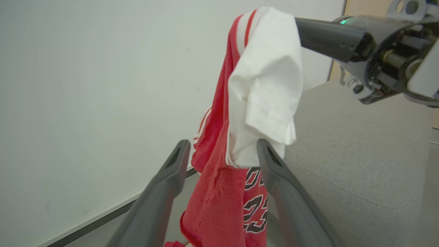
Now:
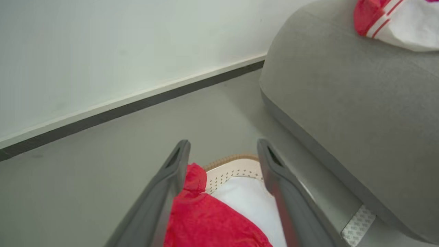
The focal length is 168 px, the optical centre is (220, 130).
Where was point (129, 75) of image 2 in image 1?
[137, 178]
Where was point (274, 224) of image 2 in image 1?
out of view
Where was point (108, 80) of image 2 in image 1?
[123, 184]
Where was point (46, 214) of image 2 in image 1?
out of view
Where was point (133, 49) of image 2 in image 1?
[140, 163]
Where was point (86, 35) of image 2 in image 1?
[112, 161]
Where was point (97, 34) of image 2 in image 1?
[119, 159]
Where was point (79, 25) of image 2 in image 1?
[109, 157]
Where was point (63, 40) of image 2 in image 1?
[98, 166]
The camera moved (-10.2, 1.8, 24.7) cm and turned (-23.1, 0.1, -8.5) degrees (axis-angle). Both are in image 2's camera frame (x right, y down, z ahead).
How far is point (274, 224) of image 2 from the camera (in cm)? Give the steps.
Same point in image 1: out of view, so can't triangulate
Estimated depth ≈ 32.2 cm
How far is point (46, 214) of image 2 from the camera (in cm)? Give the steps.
Same point in image 1: out of view, so can't triangulate
Estimated depth ≈ 36.4 cm
